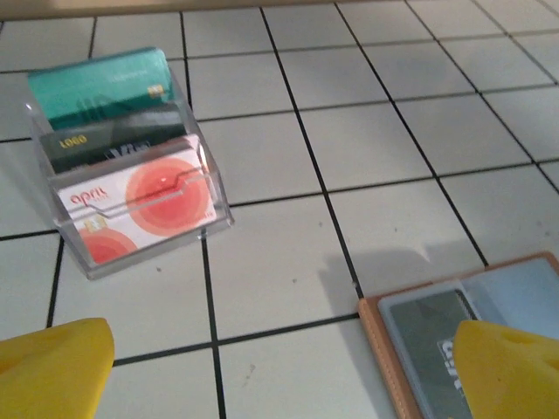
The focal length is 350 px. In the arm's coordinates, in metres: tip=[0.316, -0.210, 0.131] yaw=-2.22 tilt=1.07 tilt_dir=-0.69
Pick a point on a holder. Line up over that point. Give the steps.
Holder: pixel (198, 179)
Spot straight below the gripper: (266, 396)
Gap right in the image ≈ -0.048 m
Gap up in the image ≈ 0.122 m
Image right, in the arm's axes = (cos(yaw), sin(yaw)) = (cos(-2.22), sin(-2.22)) = (-0.605, -0.797)
Image up, in the arm's axes = (-sin(yaw), cos(yaw)) = (0.797, -0.605)
Move = gap right × image right + gap up × image up = -0.048 × (-0.605, -0.797) + 0.122 × (0.797, -0.605) = (0.126, -0.036) m
Target = tip + move = (0.316, -0.210) + (0.126, -0.036) = (0.442, -0.246) m
Distance to move = √(0.126² + (-0.036)²) = 0.131 m
Lined up already (within 0.02 m)? 0.131 ≥ 0.02, so no
